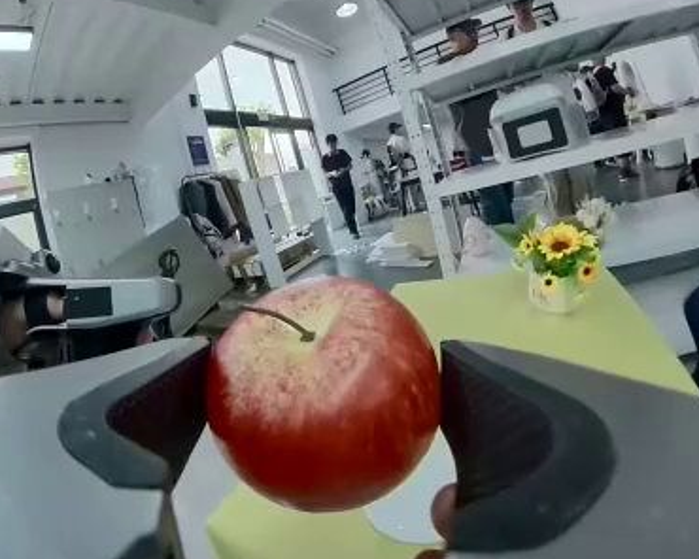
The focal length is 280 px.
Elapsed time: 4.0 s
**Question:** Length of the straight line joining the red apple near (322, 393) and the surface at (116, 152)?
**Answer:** 4.03 m

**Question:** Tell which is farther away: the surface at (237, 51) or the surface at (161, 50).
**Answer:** the surface at (237, 51)

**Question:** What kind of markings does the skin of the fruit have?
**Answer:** Its red skin has pale, yellowish speckles and streaks, mostly near the stem.

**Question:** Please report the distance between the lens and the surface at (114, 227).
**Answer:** 2.30 m

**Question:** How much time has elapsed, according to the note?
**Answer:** The elapsed time is 4.0 s.

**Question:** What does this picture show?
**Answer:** A gripper holds a red apple above a table with a yellow-green surface, in a bright workshop-like room with shelves, potted flowers and people in the background.

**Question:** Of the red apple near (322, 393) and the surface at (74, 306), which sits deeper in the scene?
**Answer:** the surface at (74, 306)

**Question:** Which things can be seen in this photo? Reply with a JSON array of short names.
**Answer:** ["apple", "gripper jaws", "table", "potted flowers", "shelving unit", "clothes rack", "windows", "people", "railing"]

